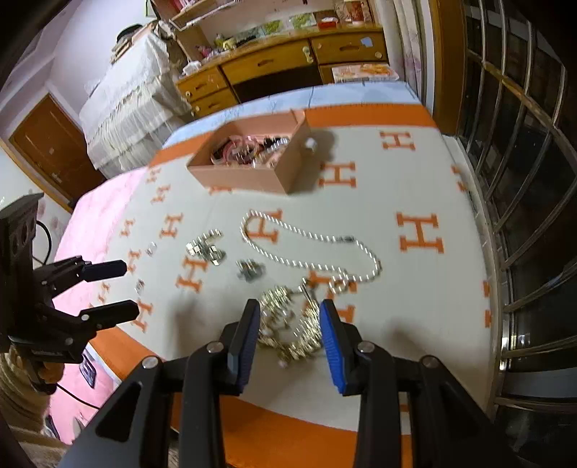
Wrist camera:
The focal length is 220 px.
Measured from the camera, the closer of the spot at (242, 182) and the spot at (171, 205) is the spot at (242, 182).
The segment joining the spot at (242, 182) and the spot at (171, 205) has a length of 164 mm.
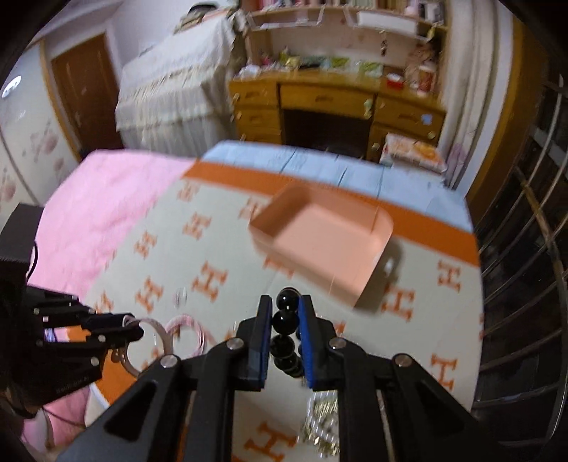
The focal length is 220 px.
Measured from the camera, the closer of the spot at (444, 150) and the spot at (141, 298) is the spot at (141, 298).
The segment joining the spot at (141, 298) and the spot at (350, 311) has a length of 314 mm.
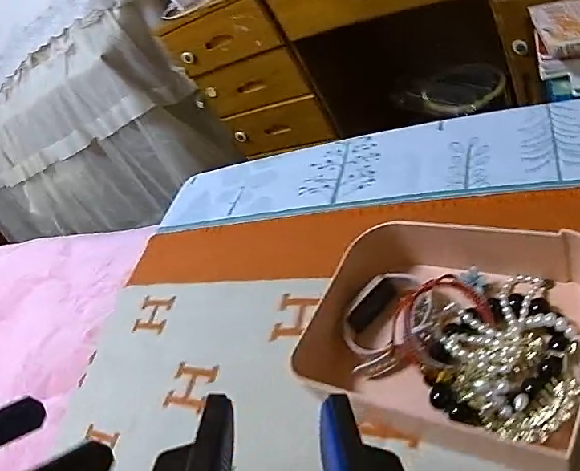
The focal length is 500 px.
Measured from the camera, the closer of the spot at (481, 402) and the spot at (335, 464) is the spot at (335, 464).
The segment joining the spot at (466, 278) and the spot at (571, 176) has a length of 135 mm.
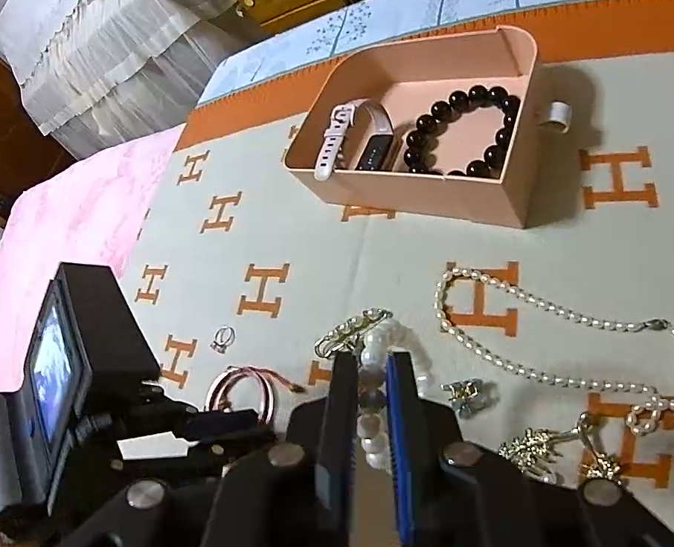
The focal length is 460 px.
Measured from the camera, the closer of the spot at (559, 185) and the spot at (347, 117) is the spot at (559, 185).
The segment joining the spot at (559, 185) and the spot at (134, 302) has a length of 425 mm.
